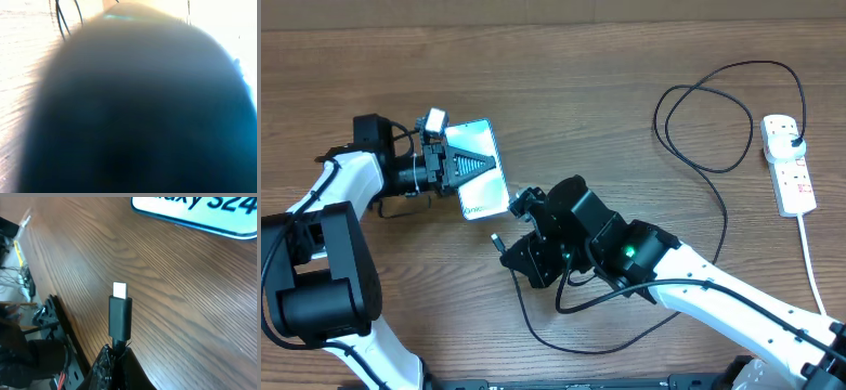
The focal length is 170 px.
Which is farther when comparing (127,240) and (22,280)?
(22,280)

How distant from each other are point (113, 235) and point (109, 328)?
28.8 centimetres

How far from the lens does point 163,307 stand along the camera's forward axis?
25.5cm

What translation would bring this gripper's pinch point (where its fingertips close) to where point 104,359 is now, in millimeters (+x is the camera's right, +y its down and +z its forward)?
(-6, -6, -20)

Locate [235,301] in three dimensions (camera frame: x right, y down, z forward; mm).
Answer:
(123, 9, 204)

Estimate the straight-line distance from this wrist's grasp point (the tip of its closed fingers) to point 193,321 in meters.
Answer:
0.159

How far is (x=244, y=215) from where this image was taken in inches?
8.43

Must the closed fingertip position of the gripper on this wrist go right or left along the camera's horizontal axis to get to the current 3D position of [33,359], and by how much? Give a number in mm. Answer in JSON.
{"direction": "left", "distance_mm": 135}

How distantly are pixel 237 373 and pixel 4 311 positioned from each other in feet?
7.034

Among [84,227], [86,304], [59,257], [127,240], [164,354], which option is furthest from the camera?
[59,257]

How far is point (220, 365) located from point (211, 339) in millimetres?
30

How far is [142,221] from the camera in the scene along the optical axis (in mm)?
307

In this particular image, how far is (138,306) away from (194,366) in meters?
0.113

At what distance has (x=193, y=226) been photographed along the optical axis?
250 millimetres

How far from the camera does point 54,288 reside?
1.427 ft

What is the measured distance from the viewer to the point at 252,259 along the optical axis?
20.2 centimetres

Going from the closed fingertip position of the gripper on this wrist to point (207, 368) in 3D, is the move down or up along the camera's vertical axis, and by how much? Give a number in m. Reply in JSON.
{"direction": "down", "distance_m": 0.054}

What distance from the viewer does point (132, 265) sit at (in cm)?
30.1

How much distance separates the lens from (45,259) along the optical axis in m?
0.492

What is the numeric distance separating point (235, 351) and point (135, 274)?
17.5 cm

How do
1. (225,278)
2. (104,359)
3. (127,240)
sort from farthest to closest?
(127,240) > (225,278) > (104,359)

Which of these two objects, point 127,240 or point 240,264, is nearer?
point 240,264

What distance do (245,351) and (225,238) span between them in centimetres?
13.6

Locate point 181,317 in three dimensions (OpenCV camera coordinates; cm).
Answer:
(7.1, 3.2, 23.7)

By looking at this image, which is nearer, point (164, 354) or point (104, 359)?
point (104, 359)

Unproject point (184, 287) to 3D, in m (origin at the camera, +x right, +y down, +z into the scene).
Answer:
(0.076, -0.008, 0.242)

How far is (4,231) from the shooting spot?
3196 millimetres
